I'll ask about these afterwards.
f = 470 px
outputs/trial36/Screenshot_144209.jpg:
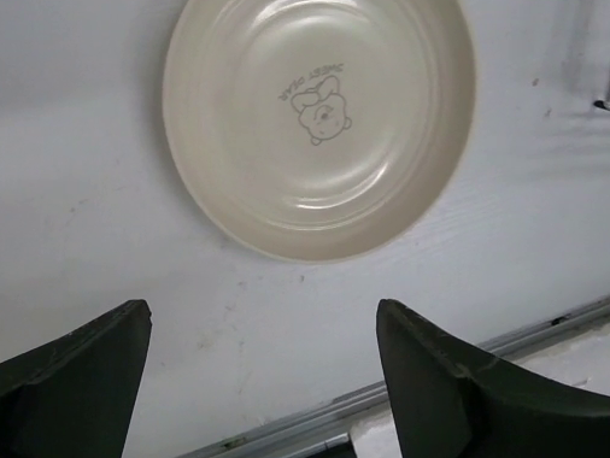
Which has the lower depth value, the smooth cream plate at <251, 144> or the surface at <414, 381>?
The surface at <414, 381>

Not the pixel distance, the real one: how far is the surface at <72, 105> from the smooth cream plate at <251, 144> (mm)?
105 millimeters

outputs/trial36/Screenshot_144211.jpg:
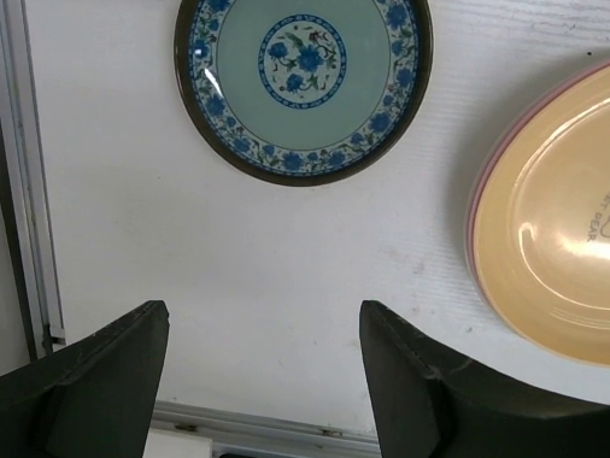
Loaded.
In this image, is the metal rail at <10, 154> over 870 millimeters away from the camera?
No

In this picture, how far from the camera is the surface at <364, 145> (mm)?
299 millimeters

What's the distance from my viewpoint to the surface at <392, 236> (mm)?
335 millimeters

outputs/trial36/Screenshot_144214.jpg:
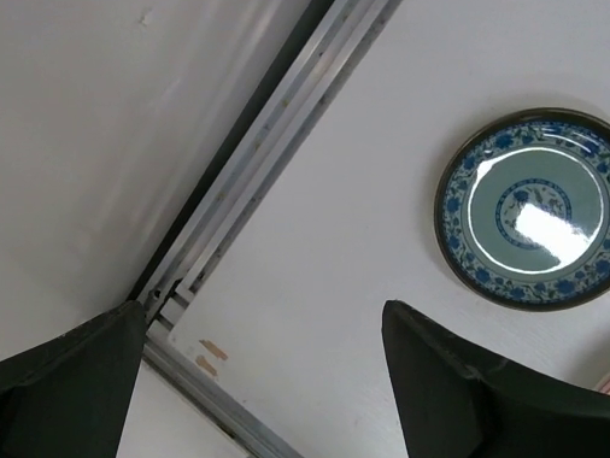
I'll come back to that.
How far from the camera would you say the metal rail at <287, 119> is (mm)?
425 millimeters

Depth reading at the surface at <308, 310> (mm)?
419 millimeters

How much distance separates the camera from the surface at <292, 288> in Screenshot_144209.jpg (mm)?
341 millimeters

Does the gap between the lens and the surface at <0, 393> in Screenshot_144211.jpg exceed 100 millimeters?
No

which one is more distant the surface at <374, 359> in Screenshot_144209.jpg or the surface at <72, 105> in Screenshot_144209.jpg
The surface at <374, 359> in Screenshot_144209.jpg

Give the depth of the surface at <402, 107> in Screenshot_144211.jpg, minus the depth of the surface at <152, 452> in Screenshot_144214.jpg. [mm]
-166 millimeters

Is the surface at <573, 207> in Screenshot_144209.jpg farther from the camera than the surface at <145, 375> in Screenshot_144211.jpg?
Yes

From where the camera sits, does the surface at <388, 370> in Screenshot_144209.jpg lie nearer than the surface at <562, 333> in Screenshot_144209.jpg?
Yes

